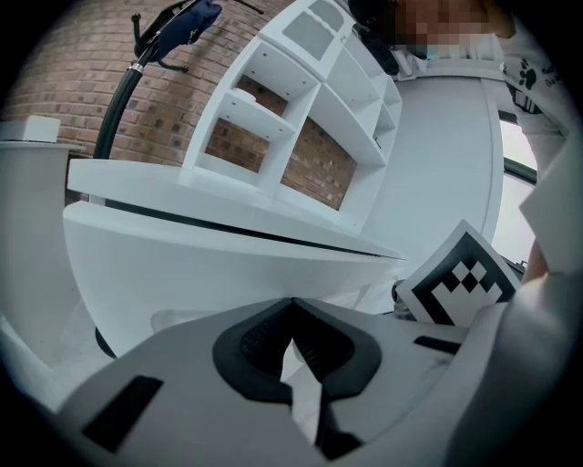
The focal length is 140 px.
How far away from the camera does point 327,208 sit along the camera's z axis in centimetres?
97.5

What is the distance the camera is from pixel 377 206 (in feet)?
3.676

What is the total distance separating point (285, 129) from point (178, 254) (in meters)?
0.517

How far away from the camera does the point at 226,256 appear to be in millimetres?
80

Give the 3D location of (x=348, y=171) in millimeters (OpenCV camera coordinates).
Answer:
(494, -489, 1056)

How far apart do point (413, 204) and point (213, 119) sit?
1.346 meters

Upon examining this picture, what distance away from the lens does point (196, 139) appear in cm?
28.5

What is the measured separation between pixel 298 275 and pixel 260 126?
56.8 centimetres

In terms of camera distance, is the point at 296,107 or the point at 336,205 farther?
the point at 336,205

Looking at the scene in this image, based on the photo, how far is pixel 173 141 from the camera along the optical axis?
443mm

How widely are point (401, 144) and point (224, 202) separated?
1.608 m

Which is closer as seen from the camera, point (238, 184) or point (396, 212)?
point (238, 184)

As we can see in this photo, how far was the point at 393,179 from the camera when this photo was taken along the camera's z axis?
1020 mm

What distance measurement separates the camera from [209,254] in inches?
2.90

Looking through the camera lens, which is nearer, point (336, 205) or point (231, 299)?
point (231, 299)

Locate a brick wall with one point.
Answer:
[65,82]

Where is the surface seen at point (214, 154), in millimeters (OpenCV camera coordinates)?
(-354, -353, 560)

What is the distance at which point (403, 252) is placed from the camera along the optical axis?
2.939 ft
